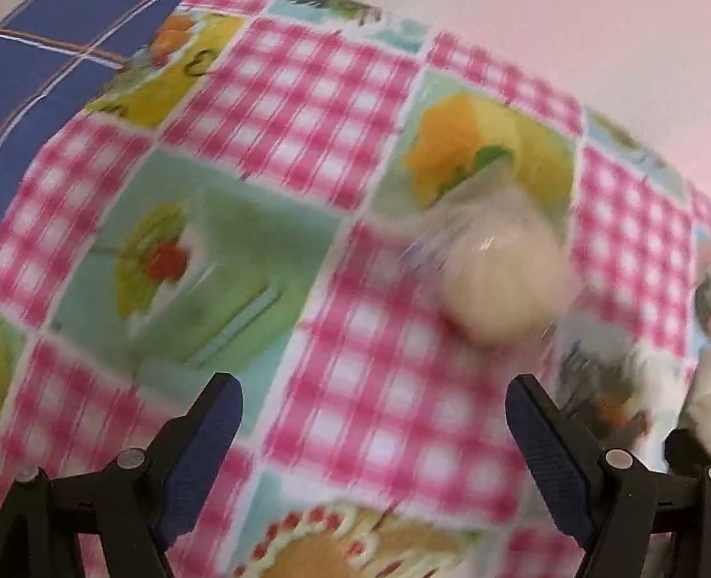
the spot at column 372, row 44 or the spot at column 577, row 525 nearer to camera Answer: The spot at column 577, row 525
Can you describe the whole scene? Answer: A robot gripper is above a patterned tablecloth that mixes checked squares with food pictures. A pale, rounded item that seems to be in clear plastic lies on the cloth. Parts of other objects can be seen at the right edge.
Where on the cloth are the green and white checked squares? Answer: The checked squares on the cloth are pink and white, not green and white.
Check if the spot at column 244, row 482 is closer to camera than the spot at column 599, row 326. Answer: Yes
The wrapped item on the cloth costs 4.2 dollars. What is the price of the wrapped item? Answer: The wrapped item costs 4.2 dollars.
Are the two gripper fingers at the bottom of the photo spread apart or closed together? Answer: The two gripper fingers are spread apart.
